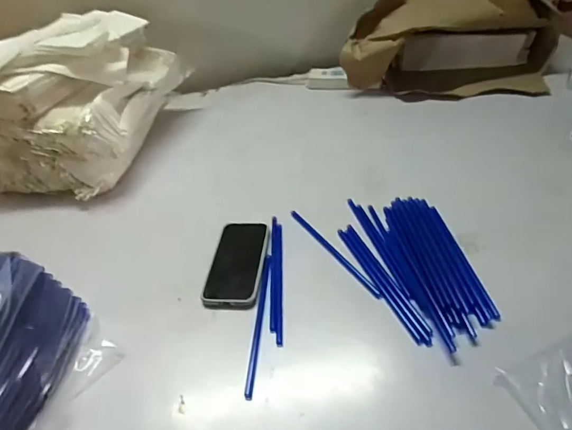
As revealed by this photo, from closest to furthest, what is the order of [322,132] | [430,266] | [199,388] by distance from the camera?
[199,388] → [430,266] → [322,132]

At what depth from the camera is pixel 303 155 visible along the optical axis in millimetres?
837

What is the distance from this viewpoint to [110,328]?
0.57 metres

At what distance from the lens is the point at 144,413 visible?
18.79 inches

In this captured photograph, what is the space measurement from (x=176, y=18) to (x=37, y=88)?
3.175ft

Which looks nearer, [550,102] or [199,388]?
[199,388]

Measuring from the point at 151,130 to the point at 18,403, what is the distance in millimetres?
660

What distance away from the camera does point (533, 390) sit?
445 millimetres

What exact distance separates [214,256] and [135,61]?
1.804ft

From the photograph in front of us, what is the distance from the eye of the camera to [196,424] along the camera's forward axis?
0.46 m

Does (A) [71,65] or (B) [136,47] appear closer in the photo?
(A) [71,65]

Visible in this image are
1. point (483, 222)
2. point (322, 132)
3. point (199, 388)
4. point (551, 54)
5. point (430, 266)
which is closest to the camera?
point (199, 388)

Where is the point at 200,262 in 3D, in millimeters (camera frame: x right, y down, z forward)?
(-128, 72, 635)

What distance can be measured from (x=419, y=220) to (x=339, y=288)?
0.18 m

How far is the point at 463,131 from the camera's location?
871 mm

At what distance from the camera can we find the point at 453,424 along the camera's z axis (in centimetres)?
44.1

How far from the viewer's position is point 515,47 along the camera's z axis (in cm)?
106.2

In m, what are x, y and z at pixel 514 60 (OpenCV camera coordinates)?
(0.575, -0.390, 1.066)

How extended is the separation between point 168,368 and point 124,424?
0.07 meters

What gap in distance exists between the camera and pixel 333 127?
36.60 inches

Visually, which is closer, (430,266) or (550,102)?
(430,266)

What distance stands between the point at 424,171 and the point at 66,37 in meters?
0.71

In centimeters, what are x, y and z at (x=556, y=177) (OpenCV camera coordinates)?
(44.2, -6.2, 69.0)
